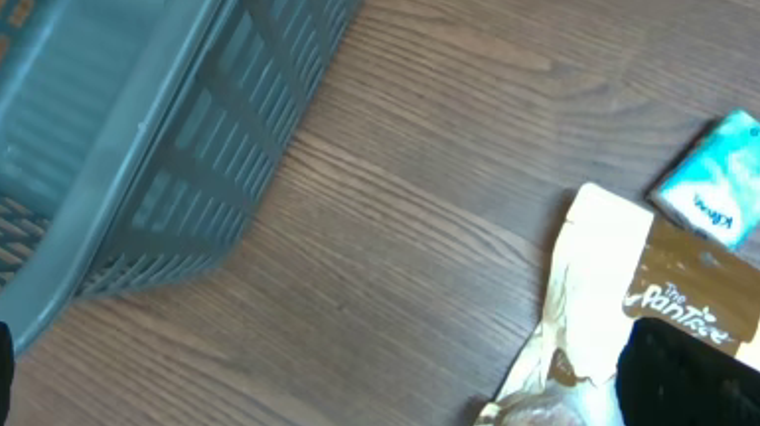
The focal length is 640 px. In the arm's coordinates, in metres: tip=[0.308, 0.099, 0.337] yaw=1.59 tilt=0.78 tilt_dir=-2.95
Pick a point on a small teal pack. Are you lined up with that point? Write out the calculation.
Small teal pack: pixel (743, 168)
Spot straight below the gripper: (392, 329)
Offset right in the image ≈ 0.212 m
Offset up in the image ≈ 0.093 m
Image right, in the arm's axes = (cos(yaw), sin(yaw)) = (cos(1.59), sin(1.59)) = (-0.019, 1.000)
Image up, in the arm's axes = (-sin(yaw), cos(yaw)) = (-1.000, -0.019)
Move = offset right × image right + offset up × image up = 0.212 × (-0.019, 1.000) + 0.093 × (-1.000, -0.019) = (-0.097, 0.210) m
Target = tip + move = (0.308, 0.099) + (-0.097, 0.210) = (0.211, 0.309) m
Length of the move = √((-0.097)² + 0.210²) = 0.231 m
Lined up (within 0.02 m)? 0.231 ≥ 0.02, so no
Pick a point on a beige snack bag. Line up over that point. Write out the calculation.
Beige snack bag: pixel (636, 269)
Spot straight below the gripper: (392, 329)
Offset right in the image ≈ 0.140 m
Offset up in the image ≈ 0.034 m
Image right, in the arm's axes = (cos(yaw), sin(yaw)) = (cos(1.59), sin(1.59)) = (-0.019, 1.000)
Image up, in the arm's axes = (-sin(yaw), cos(yaw)) = (-1.000, -0.019)
Move = offset right × image right + offset up × image up = 0.140 × (-0.019, 1.000) + 0.034 × (-1.000, -0.019) = (-0.037, 0.139) m
Target = tip + move = (0.308, 0.099) + (-0.037, 0.139) = (0.271, 0.238) m
Length of the move = √((-0.037)² + 0.139²) = 0.144 m
Lined up to begin with (within 0.02 m)? 0.144 ≥ 0.02, so no
